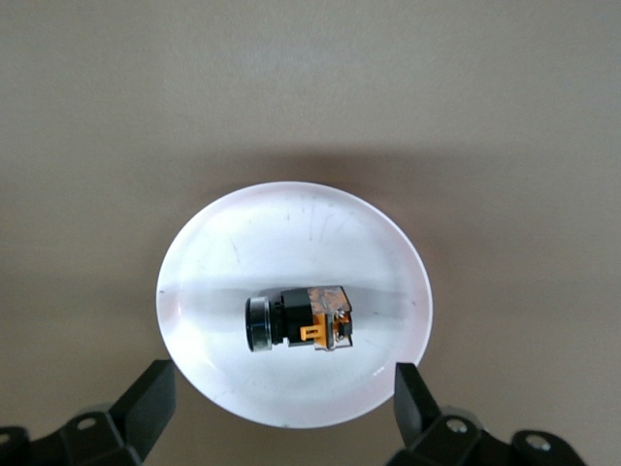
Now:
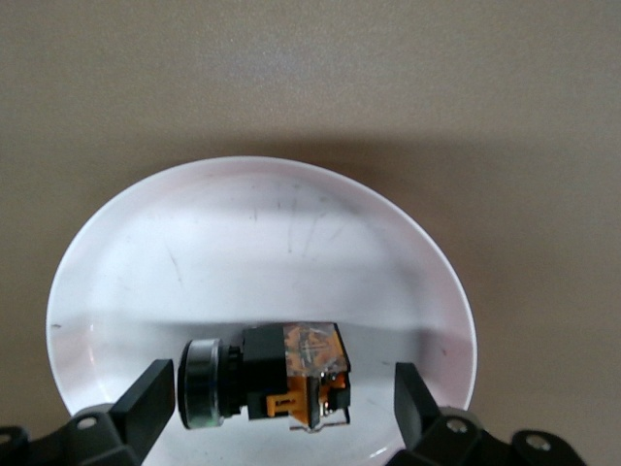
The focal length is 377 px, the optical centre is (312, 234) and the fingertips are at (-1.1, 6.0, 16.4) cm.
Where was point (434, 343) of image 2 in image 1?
[406, 297]
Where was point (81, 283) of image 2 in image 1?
[175, 265]
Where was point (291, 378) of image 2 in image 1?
[315, 316]
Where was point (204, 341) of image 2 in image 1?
[258, 298]
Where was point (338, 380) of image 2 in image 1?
[344, 317]
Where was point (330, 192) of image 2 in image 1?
[336, 200]
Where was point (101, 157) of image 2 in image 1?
[188, 182]
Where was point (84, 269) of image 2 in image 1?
[179, 254]
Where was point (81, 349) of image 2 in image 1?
[174, 307]
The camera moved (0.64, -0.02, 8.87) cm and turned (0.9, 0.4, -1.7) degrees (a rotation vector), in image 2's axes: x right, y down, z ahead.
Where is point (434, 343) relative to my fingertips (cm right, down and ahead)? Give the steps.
In image 1: (406, 297)
Lens distortion: small
With the camera's turn undone = (406, 297) rotated by (-0.9, -0.4, 1.7) degrees = (401, 306)
Parallax in y = 306 - 343 = -37 px
Pixels from centre = 306 - 234 = 72 px
Depth = (focal length * move down - pixels from centre * move ahead) / parallax = (377 * (-0.02) - 72 * 8.87) / (-37) = (-7.54 - 638.64) / (-37) = -646.18 / (-37) = 17.5 cm
Right of the camera = (x - centre x) * depth / focal length = (434 - 312) * 17.5 / 377 = 5.7 cm
Down from the camera = (y - centre y) * depth / focal length = (343 - 234) * 17.5 / 377 = 5.1 cm
From the fingertips = (right, down, depth) - fingertips = (5.7, 5.1, 17.5) - (-1.1, 6.0, 16.4) = (6.8, -0.9, 1.1) cm
Between the fingers? no
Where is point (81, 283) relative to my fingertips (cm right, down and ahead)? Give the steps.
In image 1: (175, 265)
Lens distortion: small
With the camera's turn undone = (175, 265) rotated by (-0.9, -0.4, 1.7) degrees = (171, 267)
Parallax in x = 171 - 81 = 90 px
Pixels from centre = 171 - 312 = -141 px
Depth = (focal length * move right - pixels from centre * move ahead) / parallax = (377 * 0.64 - (-141) * 8.87) / 90 = (241.28 - (-1250.67)) / 90 = 1491.95 / 90 = 16.6 cm
Right of the camera = (x - centre x) * depth / focal length = (81 - 312) * 16.6 / 377 = -10.2 cm
Down from the camera = (y - centre y) * depth / focal length = (283 - 234) * 16.6 / 377 = 2.2 cm
From the fingertips = (right, down, depth) - fingertips = (-10.2, 2.2, 16.6) - (-1.1, 6.0, 16.4) = (-9.1, -3.8, 0.2) cm
Between the fingers? no
